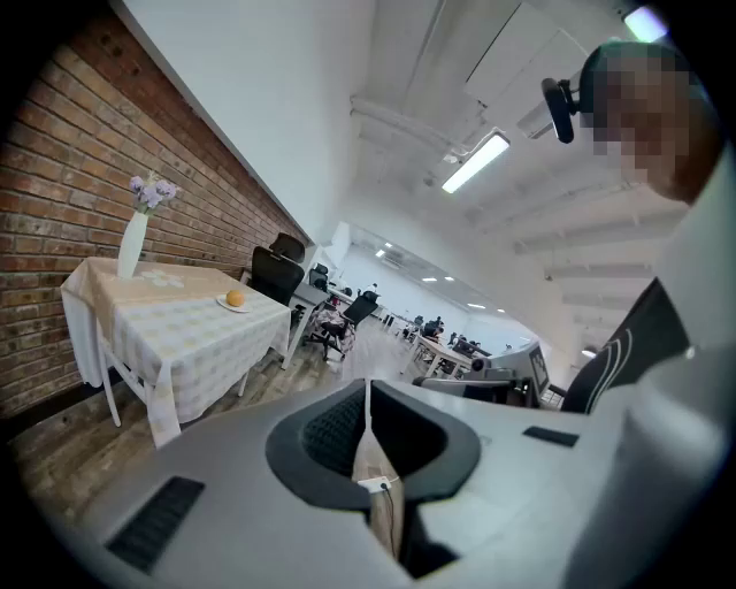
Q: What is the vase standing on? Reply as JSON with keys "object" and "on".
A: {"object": "vase", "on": "table"}
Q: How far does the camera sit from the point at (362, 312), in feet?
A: 8.5
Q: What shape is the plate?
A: Round and flat
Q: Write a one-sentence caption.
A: A wide-angle view of a bright open office with a cloth-covered table beside a brick wall.
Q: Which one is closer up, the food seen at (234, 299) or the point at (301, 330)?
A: food seen at (234, 299)
